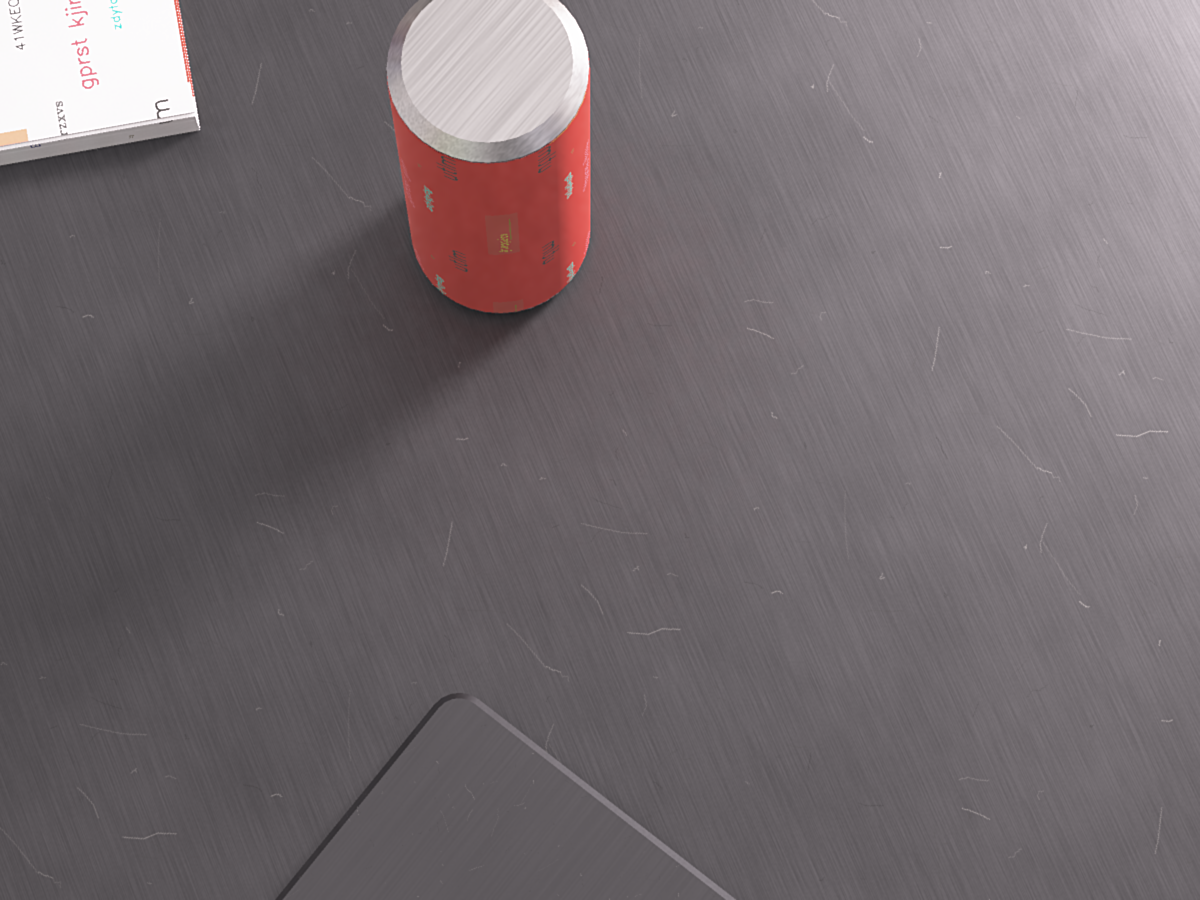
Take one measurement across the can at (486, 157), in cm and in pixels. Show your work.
True size ≈ 5.2 cm
Edge pixels: (399, 157), (589, 157)
Size in pixels = 589 − 399 = 190 px
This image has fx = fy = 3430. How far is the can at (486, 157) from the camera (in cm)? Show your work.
Distance from the camera = focal length × true size ÷ size in pixels = 3430 × 5.2 ÷ 190 = 93.9 cm
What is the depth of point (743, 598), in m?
0.994
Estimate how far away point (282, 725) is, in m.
0.984
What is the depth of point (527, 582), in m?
0.995
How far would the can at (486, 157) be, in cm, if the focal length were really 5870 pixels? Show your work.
Distance from the camera = focal length × true size ÷ size in pixels = 5870 × 5.2 ÷ 190 = 160.7 cm
